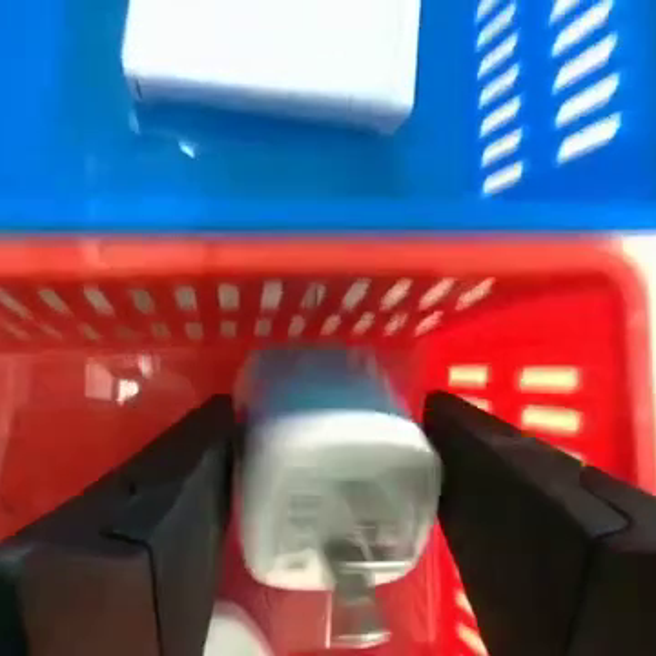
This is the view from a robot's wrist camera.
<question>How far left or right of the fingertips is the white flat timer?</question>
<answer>Left 0.013 metres.</answer>
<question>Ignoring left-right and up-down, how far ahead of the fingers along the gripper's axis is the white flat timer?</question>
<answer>0.042 metres.</answer>
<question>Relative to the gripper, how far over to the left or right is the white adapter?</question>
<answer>Left 0.004 metres.</answer>
